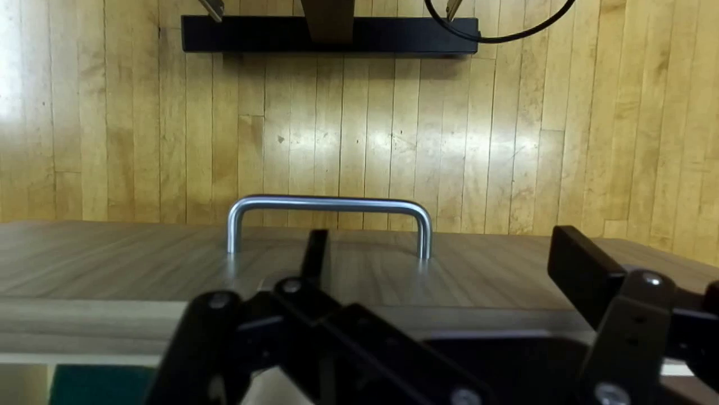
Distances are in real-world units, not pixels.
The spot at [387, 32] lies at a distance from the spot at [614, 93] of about 537 mm.
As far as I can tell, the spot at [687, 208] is 966 mm from the camera.
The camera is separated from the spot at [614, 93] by 929 mm.
